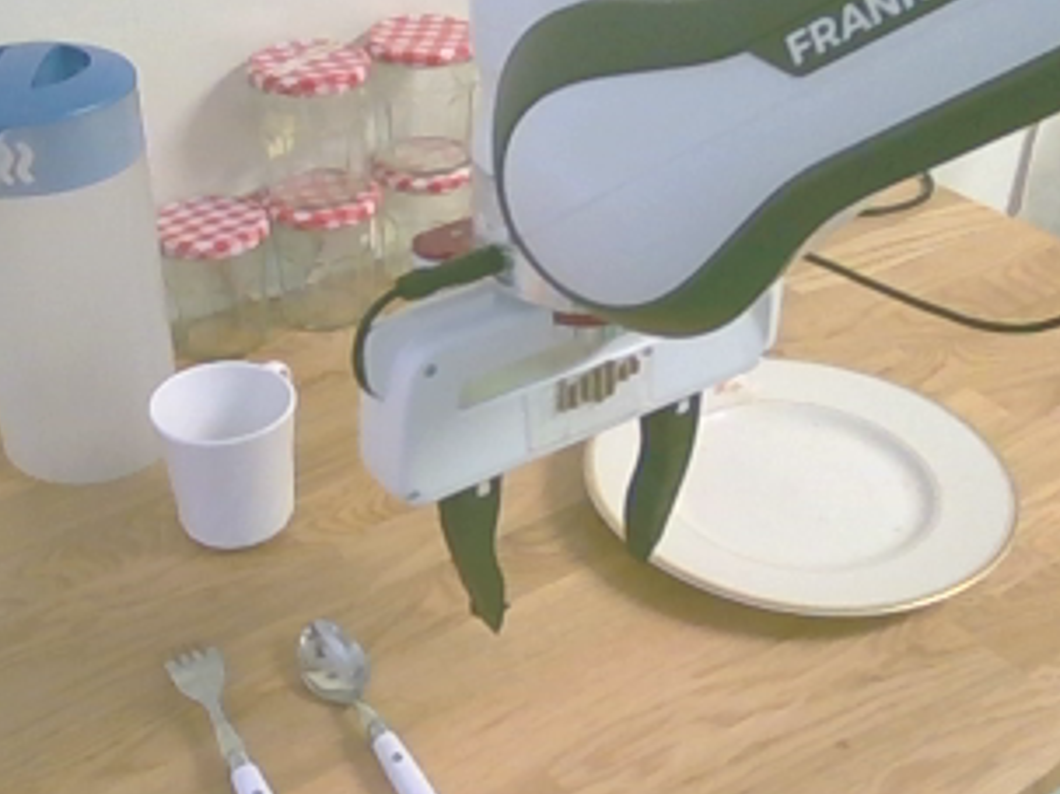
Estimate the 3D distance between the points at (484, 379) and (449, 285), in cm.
4.2
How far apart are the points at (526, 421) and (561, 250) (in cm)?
17.8
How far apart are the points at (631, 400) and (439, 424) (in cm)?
9.7
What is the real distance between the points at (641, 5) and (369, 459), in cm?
24.0
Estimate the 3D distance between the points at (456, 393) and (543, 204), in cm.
16.1
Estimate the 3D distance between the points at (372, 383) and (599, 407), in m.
0.106
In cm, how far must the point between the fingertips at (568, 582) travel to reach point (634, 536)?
4.1
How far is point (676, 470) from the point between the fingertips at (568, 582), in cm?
7.5
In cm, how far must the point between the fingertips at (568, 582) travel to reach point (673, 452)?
8.1
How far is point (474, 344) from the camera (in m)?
0.523
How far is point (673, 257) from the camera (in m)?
0.368
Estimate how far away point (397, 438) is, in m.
0.529
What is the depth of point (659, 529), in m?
0.656
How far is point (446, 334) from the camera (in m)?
0.516
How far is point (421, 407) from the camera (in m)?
0.526
